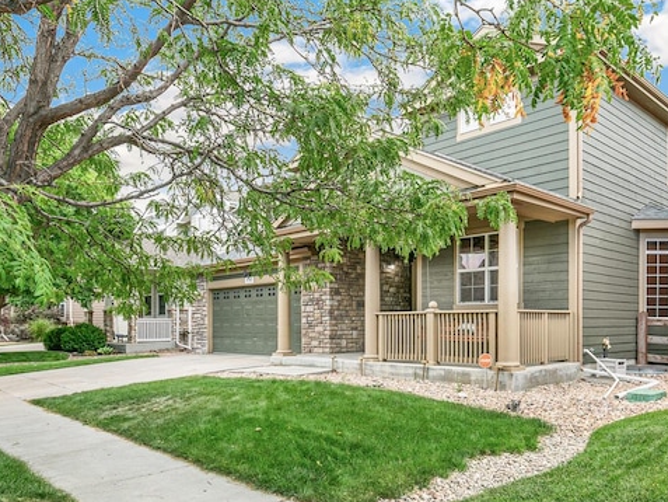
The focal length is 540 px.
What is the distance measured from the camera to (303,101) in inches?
162

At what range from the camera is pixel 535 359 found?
9.68m

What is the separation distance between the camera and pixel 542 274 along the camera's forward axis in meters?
10.9

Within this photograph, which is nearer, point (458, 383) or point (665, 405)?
point (665, 405)

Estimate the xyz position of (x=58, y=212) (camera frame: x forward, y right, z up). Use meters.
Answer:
(4.77, -2.43, 0.34)

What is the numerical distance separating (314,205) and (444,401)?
14.1 ft

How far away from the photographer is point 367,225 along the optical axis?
4.68 m

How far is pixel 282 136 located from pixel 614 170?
9.95 m

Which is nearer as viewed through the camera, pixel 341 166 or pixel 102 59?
pixel 341 166

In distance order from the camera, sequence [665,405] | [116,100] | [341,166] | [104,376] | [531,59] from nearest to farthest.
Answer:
[531,59], [341,166], [116,100], [665,405], [104,376]

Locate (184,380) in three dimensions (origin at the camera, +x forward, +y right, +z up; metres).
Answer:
(10.08, -2.81, -2.43)

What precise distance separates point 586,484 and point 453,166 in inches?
266

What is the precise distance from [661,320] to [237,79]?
10733 millimetres

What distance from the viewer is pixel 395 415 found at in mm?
6674

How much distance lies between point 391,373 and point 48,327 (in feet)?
67.6

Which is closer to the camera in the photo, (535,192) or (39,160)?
(39,160)

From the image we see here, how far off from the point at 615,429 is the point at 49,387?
969cm

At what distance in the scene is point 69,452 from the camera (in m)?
5.86

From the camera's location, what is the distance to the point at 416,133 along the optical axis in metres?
5.06

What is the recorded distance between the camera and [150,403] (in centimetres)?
803

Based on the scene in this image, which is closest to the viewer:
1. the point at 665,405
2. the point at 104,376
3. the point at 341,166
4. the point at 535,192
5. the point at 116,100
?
the point at 341,166

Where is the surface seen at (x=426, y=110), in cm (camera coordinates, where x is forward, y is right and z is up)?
(530, 89, 136)

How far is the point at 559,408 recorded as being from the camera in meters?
7.66
